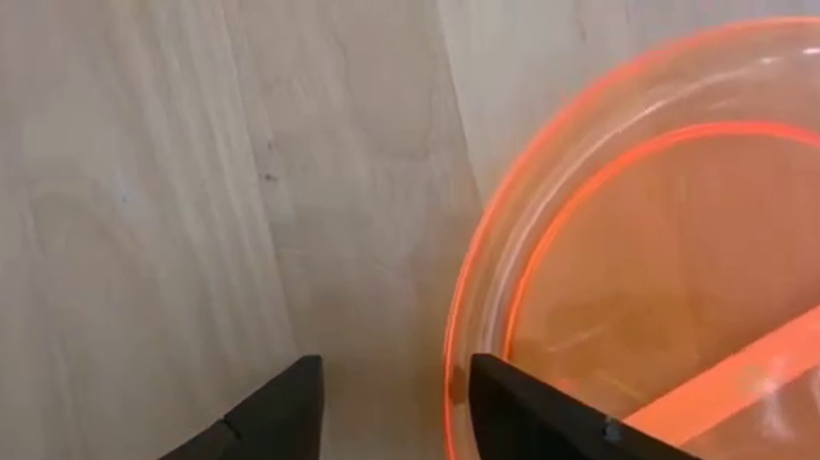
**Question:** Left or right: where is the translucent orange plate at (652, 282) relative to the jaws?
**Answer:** Right, as far as I can tell.

